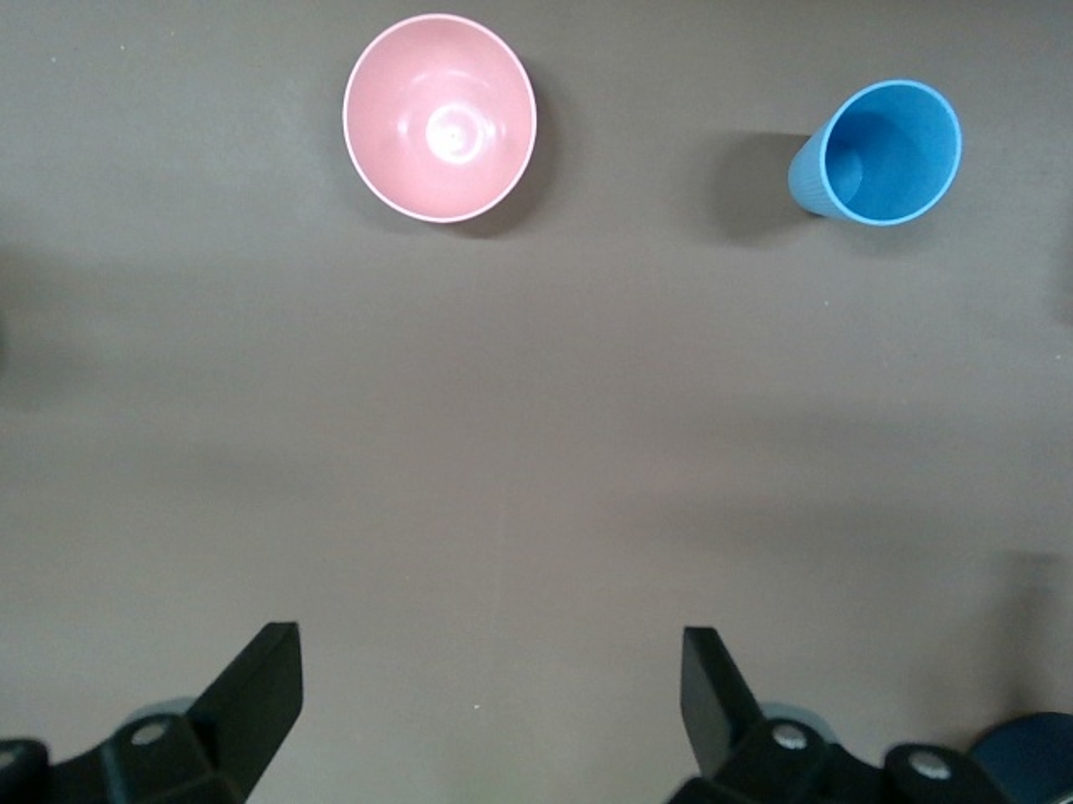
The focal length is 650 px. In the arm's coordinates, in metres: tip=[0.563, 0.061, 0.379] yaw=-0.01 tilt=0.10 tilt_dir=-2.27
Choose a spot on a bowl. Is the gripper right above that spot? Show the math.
Bowl: at (438, 101)
Where the gripper would land: (553, 386)
Gap right in the picture ~ -0.083 m
Gap up in the picture ~ 0.220 m
Picture right, in the arm's axes = (cos(yaw), sin(yaw)) = (cos(-0.01), sin(-0.01)) = (1.000, -0.010)
Picture up, in the arm's axes = (-sin(yaw), cos(yaw)) = (0.010, 1.000)
Move = gap right * picture right + gap up * picture up = -0.083 * (1.000, -0.010) + 0.220 * (0.010, 1.000) = (-0.081, 0.221) m
Goal = tip + move = (0.563, 0.061) + (-0.081, 0.221) = (0.482, 0.282) m
Distance to move = sqrt((-0.081)**2 + 0.221**2) = 0.235 m
Lined up (within 0.02 m)? 0.235 >= 0.02, so no
